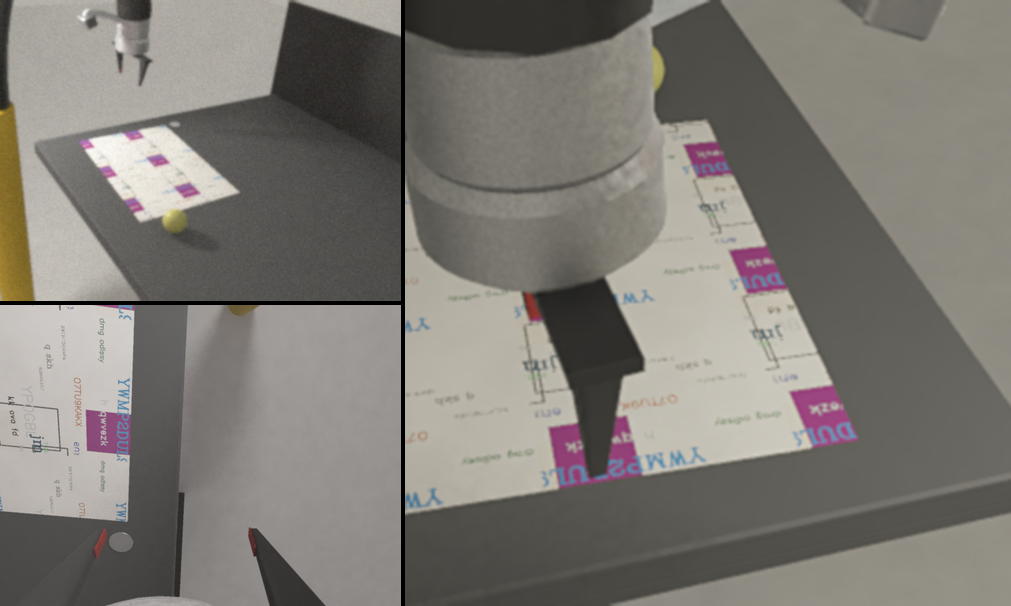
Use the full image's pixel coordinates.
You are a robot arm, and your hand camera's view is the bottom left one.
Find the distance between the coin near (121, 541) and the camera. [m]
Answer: 0.276 m
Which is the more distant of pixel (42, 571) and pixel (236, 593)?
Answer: pixel (236, 593)
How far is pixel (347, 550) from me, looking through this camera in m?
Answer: 1.300 m
